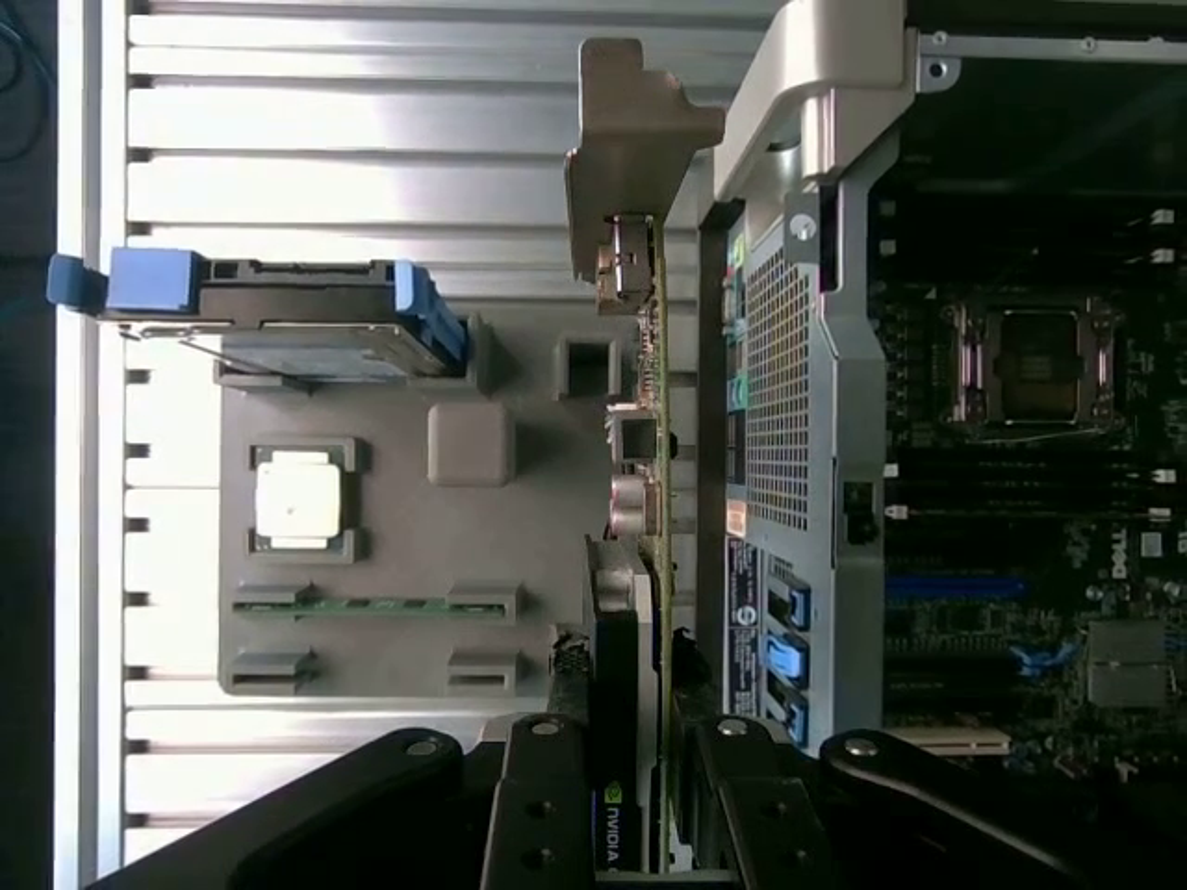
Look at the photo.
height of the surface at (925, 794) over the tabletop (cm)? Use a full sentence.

Measured up from the tabletop, the surface at (925, 794) is at 30.0 centimeters.

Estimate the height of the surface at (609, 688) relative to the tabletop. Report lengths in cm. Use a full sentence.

Relative to the tabletop, the height of the surface at (609, 688) is 25.7 centimeters.

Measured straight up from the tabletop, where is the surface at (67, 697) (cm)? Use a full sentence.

Relative to the tabletop, the height of the surface at (67, 697) is 0.0 centimeters.

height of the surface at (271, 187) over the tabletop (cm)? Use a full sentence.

The surface at (271, 187) is 0.0 centimeters above the tabletop.

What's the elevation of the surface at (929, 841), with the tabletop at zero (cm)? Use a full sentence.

The surface at (929, 841) is 30.0 centimeters above the tabletop.

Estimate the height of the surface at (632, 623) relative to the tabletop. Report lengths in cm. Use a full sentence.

The surface at (632, 623) is 25.6 centimeters above the tabletop.

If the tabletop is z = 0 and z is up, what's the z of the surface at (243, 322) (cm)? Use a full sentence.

Relative to the tabletop, the height of the surface at (243, 322) is 15.3 centimeters.

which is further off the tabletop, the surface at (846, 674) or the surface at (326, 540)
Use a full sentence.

The one that's higher is the surface at (846, 674).

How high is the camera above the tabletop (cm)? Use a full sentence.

The camera is 39.1 centimeters above the tabletop.

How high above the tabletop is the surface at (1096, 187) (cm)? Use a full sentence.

The surface at (1096, 187) is 1.5 centimeters above the tabletop.

